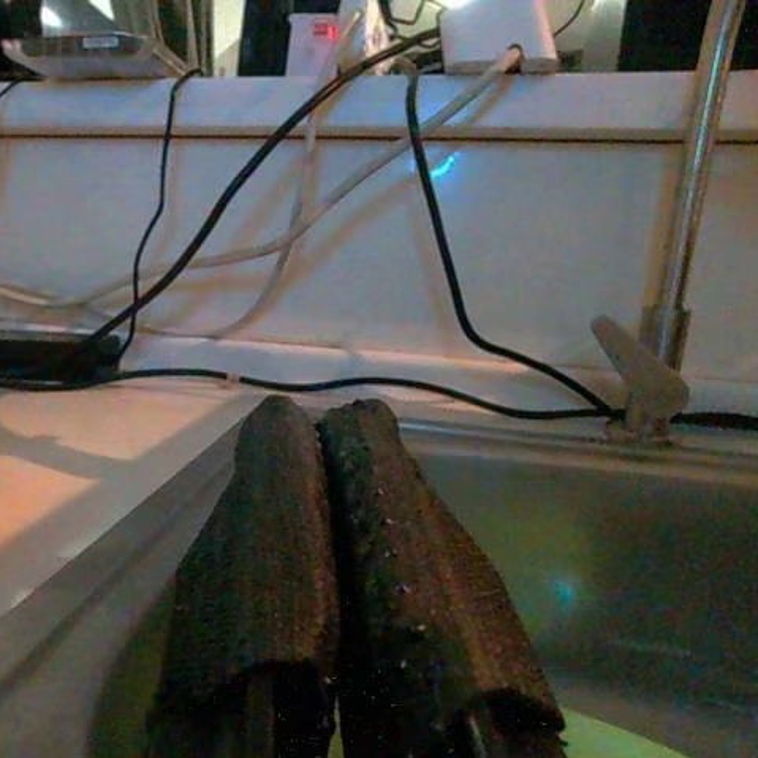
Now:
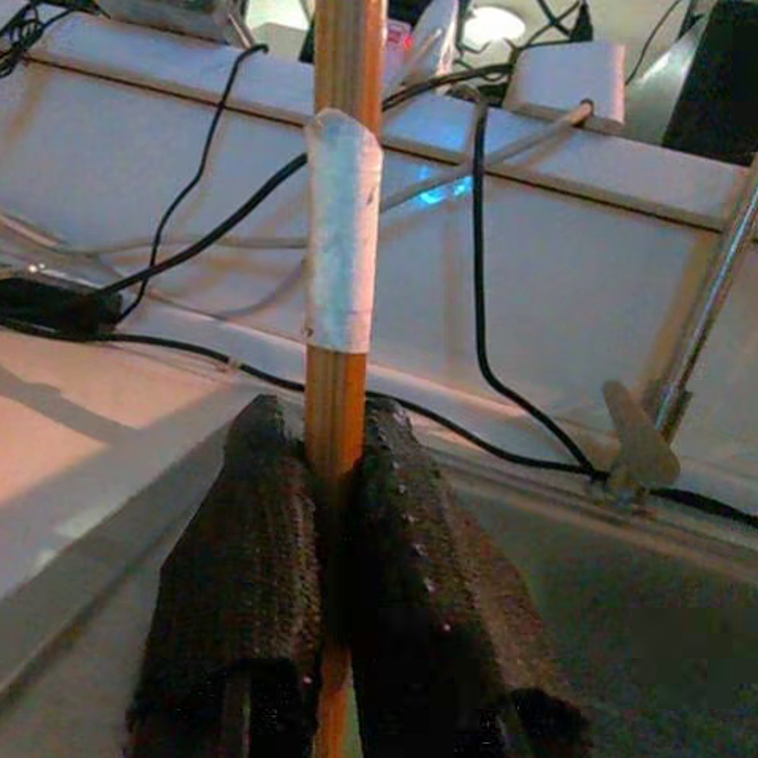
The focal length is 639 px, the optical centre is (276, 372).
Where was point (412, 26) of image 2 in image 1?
[335, 14]
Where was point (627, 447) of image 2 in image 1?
[629, 381]
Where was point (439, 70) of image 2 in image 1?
[369, 51]
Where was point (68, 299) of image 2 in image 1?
[65, 351]
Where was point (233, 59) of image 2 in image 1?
[169, 90]
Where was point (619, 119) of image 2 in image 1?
[551, 55]
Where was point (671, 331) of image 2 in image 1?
[661, 253]
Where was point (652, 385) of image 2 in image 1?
[647, 312]
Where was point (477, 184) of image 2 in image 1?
[418, 154]
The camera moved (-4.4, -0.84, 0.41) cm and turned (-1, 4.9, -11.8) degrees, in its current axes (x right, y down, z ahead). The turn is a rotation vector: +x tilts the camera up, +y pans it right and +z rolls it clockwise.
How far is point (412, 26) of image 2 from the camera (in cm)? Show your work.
Match in image 1: (335, 14)
Lens distortion: small
With the camera's turn undone = (335, 14) rotated by (1, -4.9, 11.8) degrees = (354, 17)
Parallax in x = 354 - 412 = -58 px
Pixels from centre = 354 - 276 = 78 px
Depth = (focal length · move right - pixels from centre · move ahead) / parallax = (639 · (-4.4) - 78 · 0.41) / (-58) = (-2811.6 - 31.98) / (-58) = -2843.58 / (-58) = 49.0 cm
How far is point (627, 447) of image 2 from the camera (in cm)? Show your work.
Match in image 1: (629, 381)
Lens distortion: small
With the camera's turn undone = (629, 381) rotated by (1, -4.9, 11.8) degrees = (553, 433)
Parallax in x = 553 - 627 = -74 px
Pixels from centre = 553 - 276 = 277 px
Depth = (focal length · move right - pixels from centre · move ahead) / parallax = (639 · (-4.4) - 277 · 0.41) / (-74) = (-2811.6 - 113.57) / (-74) = -2925.17 / (-74) = 39.5 cm
